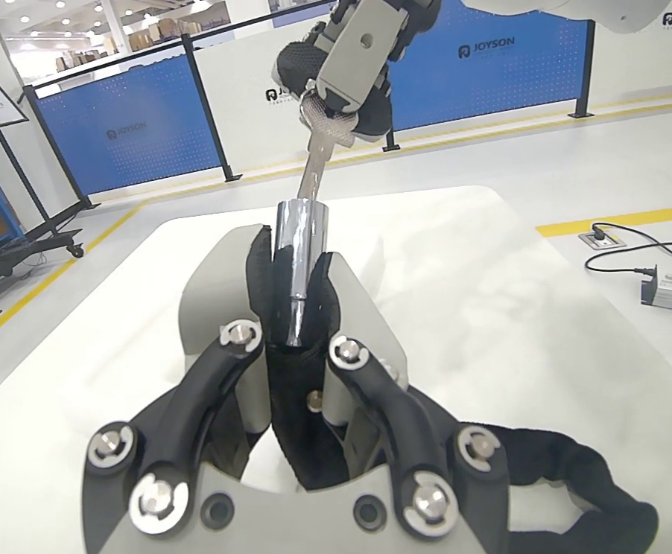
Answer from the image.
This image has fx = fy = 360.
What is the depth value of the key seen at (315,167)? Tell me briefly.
Depth: 0.14 metres.
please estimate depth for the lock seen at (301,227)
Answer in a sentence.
I'd say 0.12 metres.
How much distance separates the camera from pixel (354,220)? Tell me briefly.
Around 0.56 metres.
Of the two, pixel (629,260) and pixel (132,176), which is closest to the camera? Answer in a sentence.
It looks like pixel (629,260) is nearer.
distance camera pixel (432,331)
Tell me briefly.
Roughly 0.34 metres from the viewpoint.
